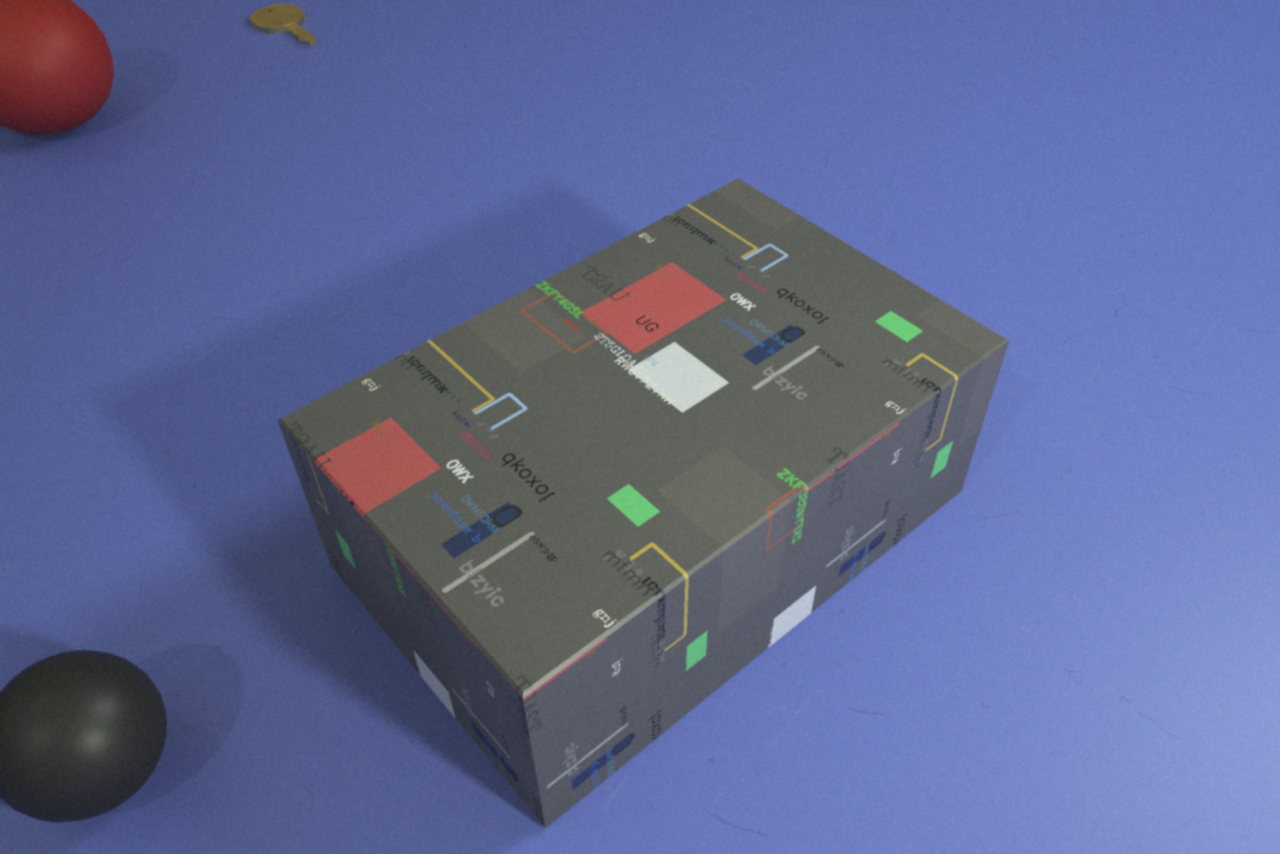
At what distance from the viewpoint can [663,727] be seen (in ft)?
0.902

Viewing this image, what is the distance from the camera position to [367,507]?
0.248m

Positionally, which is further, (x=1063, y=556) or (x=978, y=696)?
(x=1063, y=556)

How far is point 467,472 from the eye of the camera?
25.6 centimetres

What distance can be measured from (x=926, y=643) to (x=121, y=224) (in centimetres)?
35.2

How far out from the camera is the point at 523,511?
24.7 centimetres

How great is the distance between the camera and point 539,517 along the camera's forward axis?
246 mm

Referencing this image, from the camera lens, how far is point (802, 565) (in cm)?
27.7

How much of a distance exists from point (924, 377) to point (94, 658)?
215mm

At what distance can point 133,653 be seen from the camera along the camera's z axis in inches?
11.65

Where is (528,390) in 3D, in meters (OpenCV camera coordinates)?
(-0.029, -0.009, 0.275)

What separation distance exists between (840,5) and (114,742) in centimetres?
48.9

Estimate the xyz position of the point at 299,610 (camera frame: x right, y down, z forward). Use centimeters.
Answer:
(-9.7, 5.2, 30.5)

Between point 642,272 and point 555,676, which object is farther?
point 642,272

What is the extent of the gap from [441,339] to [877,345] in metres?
0.117

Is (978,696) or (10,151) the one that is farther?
(10,151)

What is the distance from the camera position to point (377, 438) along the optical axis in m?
0.264
